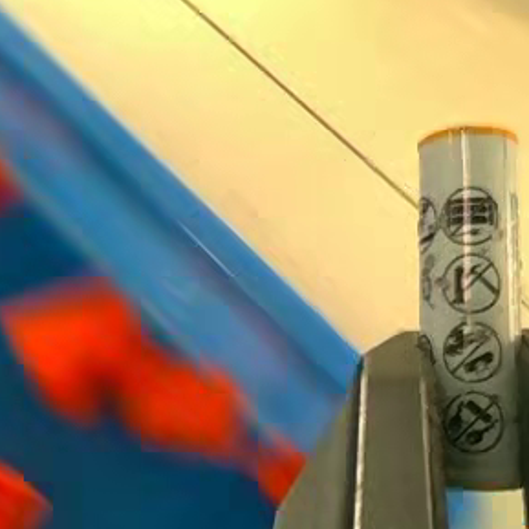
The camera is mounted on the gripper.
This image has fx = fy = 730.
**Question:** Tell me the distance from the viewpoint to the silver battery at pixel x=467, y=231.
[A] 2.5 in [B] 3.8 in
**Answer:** B

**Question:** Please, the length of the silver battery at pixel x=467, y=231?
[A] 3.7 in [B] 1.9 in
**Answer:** B

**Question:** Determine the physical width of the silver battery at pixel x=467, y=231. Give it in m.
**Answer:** 0.013 m

